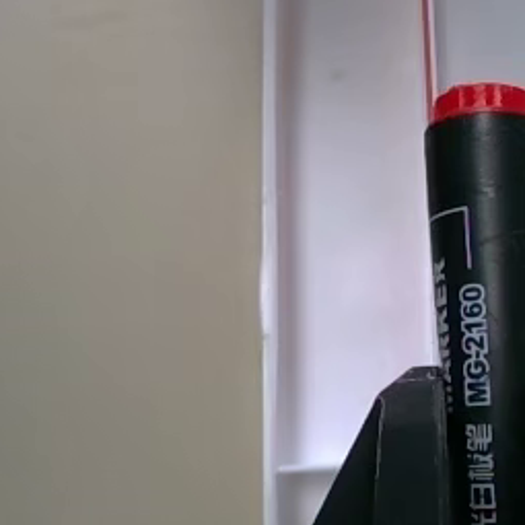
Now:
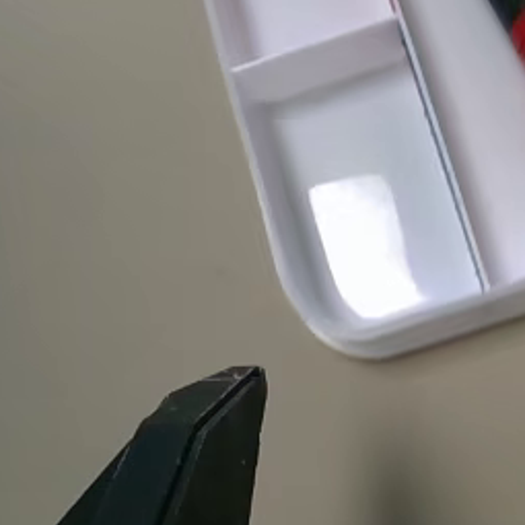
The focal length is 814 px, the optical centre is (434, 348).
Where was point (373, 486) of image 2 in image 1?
out of view
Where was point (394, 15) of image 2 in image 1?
hidden
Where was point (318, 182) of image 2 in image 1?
out of view
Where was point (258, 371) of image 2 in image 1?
on the gripper
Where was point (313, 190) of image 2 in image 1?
out of view
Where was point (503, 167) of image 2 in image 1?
out of view
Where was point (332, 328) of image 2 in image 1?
out of view
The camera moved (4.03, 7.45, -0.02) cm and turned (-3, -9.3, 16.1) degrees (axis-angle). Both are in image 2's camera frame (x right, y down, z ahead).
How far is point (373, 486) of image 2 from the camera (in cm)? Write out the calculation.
Match in image 1: out of view, so can't triangulate
Estimated depth: about 16.0 cm
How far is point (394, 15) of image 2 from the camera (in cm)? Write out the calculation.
Match in image 1: hidden, so can't triangulate
Estimated depth: about 16.5 cm
